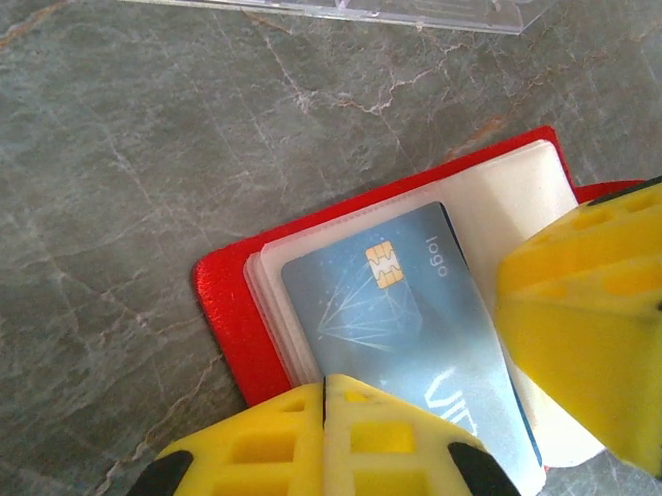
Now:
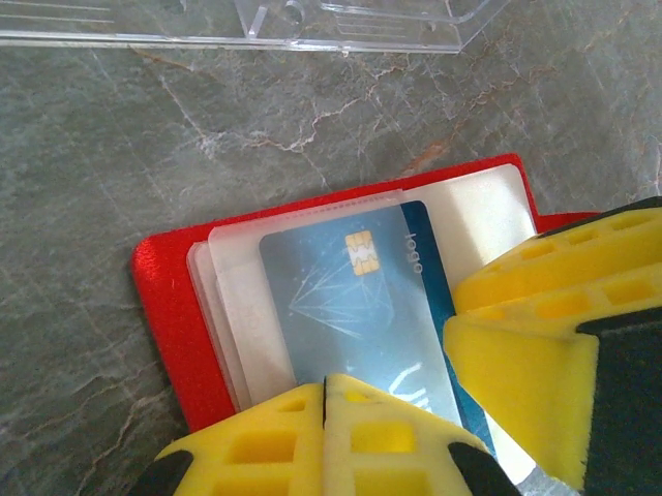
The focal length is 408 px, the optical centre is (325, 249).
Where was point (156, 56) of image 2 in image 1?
[262, 19]
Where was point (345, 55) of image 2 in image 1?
[419, 29]
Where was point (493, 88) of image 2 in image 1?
[550, 70]
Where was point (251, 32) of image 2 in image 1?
[342, 2]
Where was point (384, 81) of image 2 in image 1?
[452, 56]
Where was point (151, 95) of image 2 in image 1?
[258, 53]
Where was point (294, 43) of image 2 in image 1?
[375, 16]
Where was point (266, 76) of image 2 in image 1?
[351, 44]
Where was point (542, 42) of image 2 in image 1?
[598, 29]
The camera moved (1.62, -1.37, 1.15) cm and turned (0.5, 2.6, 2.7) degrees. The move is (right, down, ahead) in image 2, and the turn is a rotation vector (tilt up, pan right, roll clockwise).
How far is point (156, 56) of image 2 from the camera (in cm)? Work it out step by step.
In image 1: (262, 19)
Lens distortion: small
Without the rotation = (262, 19) rotated by (-0.5, -2.6, -2.7) degrees = (232, 25)
Disparity in x = 232 − 156 = 76 px
Pixels from centre = 232 − 325 = -93 px
Depth = (focal length × move right − pixels from centre × move ahead) ÷ disparity = (408 × 1.62 − (-93) × 1.15) ÷ 76 = (660.96 − (-106.95)) ÷ 76 = 767.91 ÷ 76 = 10.1 cm
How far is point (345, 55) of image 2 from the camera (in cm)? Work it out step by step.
In image 1: (419, 29)
Lens distortion: small
Without the rotation = (419, 29) rotated by (-0.5, -2.6, -2.7) degrees = (389, 32)
Disparity in x = 389 − 345 = 44 px
Pixels from centre = 389 − 325 = 64 px
Depth = (focal length × move right − pixels from centre × move ahead) ÷ disparity = (408 × 1.62 − 64 × 1.15) ÷ 44 = (660.96 − 73.6) ÷ 44 = 587.36 ÷ 44 = 13.3 cm
